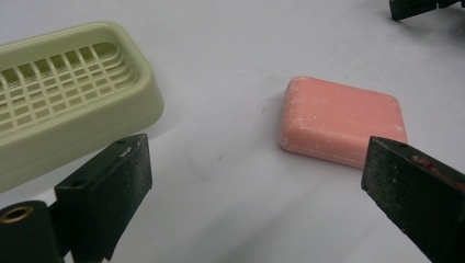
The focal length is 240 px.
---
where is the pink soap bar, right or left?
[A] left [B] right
B
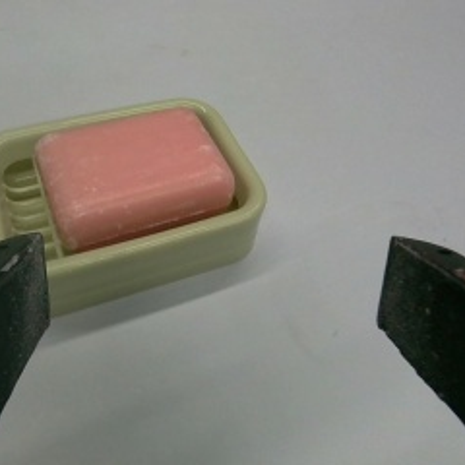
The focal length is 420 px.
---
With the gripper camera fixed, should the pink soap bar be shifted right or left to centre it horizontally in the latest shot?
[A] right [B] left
A
